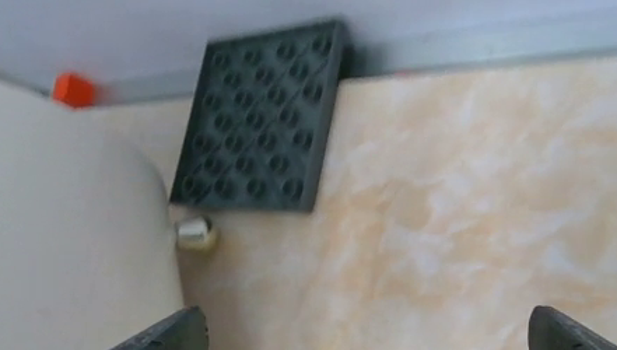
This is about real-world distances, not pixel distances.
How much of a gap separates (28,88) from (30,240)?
1.481 feet

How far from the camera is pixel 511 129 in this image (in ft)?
1.015

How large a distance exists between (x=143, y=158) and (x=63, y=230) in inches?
3.13

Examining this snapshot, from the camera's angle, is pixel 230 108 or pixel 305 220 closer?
pixel 305 220

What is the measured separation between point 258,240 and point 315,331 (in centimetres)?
8.0

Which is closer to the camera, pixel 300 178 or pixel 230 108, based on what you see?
pixel 300 178

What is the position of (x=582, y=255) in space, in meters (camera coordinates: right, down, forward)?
(0.127, 0.037, 0.265)

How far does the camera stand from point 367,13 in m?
0.383

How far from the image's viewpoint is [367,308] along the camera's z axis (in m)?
0.331

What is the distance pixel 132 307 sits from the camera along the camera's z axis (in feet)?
1.039

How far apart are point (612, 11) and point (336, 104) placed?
0.557ft

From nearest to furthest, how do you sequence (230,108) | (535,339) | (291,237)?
(535,339) → (291,237) → (230,108)

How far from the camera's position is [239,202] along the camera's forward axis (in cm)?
41.4

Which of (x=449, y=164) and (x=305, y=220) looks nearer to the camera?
(x=449, y=164)

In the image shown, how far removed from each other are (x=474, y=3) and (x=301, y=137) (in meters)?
0.133

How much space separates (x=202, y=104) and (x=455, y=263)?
24.1cm

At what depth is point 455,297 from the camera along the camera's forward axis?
11.77 inches

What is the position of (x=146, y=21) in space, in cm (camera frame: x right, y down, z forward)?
(-11.8, -11.2, 47.8)

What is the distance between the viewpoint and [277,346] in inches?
14.29

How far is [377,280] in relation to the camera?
333mm

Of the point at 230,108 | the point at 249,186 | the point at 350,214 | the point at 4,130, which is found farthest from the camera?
the point at 230,108

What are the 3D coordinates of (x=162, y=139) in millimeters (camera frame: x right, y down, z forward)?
(-113, -27, 502)

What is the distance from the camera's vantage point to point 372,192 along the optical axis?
0.354m
